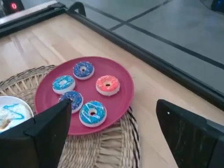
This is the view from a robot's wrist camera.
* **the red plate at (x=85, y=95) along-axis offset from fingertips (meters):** 0.195
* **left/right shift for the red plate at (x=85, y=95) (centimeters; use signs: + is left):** 4.6
